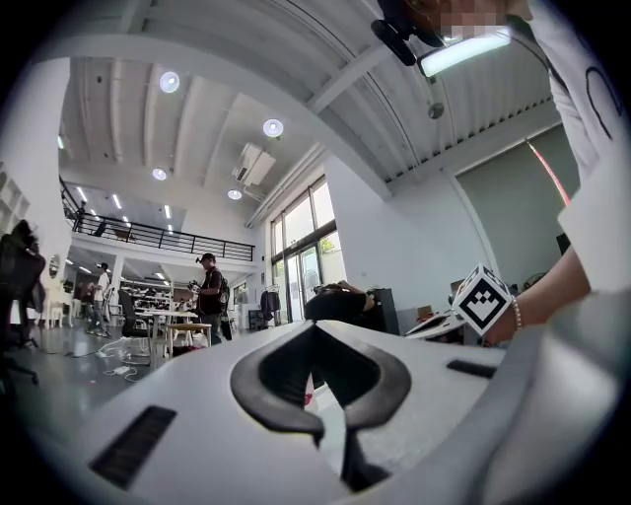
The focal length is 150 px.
Input: how far is the point at (449,275) from the point at (227,196) in real life
I need it in cm.
Output: 855
Input: what is distance of the point at (205,200) to the camera
I need it in cm.
Output: 588
Input: Which one is more distant from the lens: the point at (409,181) or the point at (293,294)?
Output: point at (293,294)
Input: in the picture how much farther away the point at (290,250) is than the point at (449,275)
I need it in cm.
Output: 350
Input: Tell me the distance from the camera to the point at (227,196). I need it in cm.
Output: 658
Input: Please estimate how far the point at (224,242) lies from the point at (293,294). I need it in cm.
Output: 407
